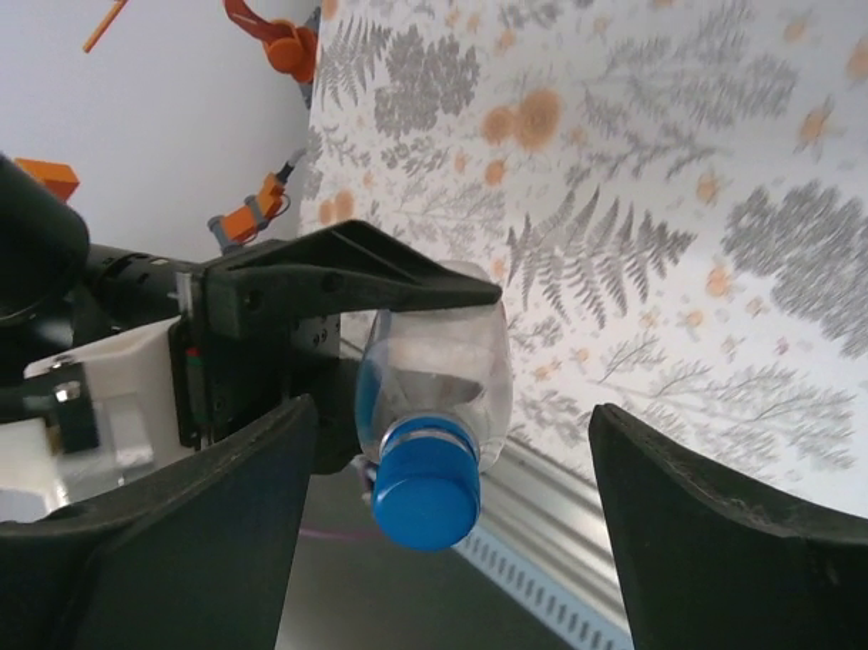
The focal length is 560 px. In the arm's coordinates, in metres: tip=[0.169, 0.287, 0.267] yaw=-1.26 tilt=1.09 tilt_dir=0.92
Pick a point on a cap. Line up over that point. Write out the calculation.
Cap: pixel (424, 485)
Where the gripper would land: (783, 360)
Offset right in the image ~ -0.004 m
Offset up in the image ~ -0.019 m
Image right, in the arm's axes = (cos(yaw), sin(yaw)) = (cos(-1.26), sin(-1.26)) = (0.306, -0.952)
Image up, in the arm's axes = (-sin(yaw), cos(yaw)) = (0.952, 0.306)
Move = offset right * image right + offset up * image up = -0.004 * (0.306, -0.952) + (-0.019) * (0.952, 0.306) = (-0.019, -0.002) m
Goal = tip + move = (0.169, 0.287) + (-0.019, -0.002) = (0.150, 0.285) m
Length of the move = sqrt((-0.019)**2 + (-0.002)**2) = 0.019 m
Lined up before the move (within 0.02 m)? 0.019 < 0.02, so yes
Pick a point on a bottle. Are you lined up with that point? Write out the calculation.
Bottle: pixel (442, 371)
Where the gripper would land: (783, 360)
Offset right in the image ~ -0.034 m
Offset up in the image ~ 0.007 m
Image right, in the arm's axes = (cos(yaw), sin(yaw)) = (cos(-1.26), sin(-1.26)) = (0.306, -0.952)
Image up, in the arm's axes = (-sin(yaw), cos(yaw)) = (0.952, 0.306)
Move = offset right * image right + offset up * image up = -0.034 * (0.306, -0.952) + 0.007 * (0.952, 0.306) = (-0.004, 0.035) m
Goal = tip + move = (0.169, 0.287) + (-0.004, 0.035) = (0.165, 0.322) m
Length of the move = sqrt((-0.004)**2 + 0.035**2) = 0.035 m
Lined up (within 0.02 m)? 0.035 >= 0.02, so no
